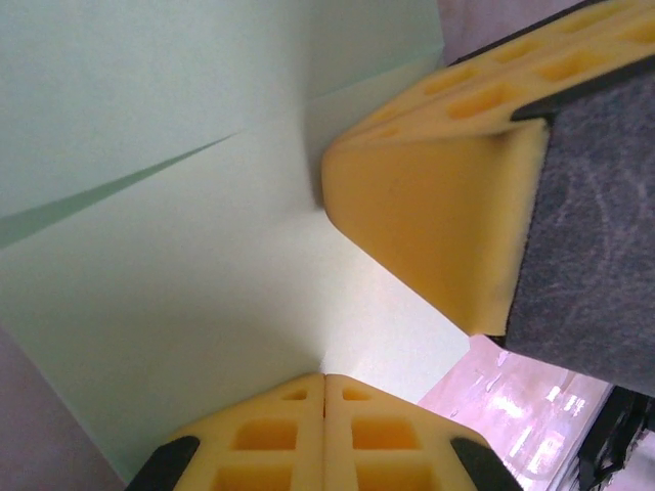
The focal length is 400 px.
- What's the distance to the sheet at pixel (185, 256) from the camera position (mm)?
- Its depth is about 65 mm.
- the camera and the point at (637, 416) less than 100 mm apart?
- No
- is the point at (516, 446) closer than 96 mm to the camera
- No
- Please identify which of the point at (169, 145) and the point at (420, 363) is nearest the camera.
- The point at (169, 145) is closest.
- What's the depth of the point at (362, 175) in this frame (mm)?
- I'd estimate 68 mm.
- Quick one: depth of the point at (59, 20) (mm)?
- The point at (59, 20) sits about 50 mm away.
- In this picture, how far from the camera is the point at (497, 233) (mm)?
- Maybe 53 mm.
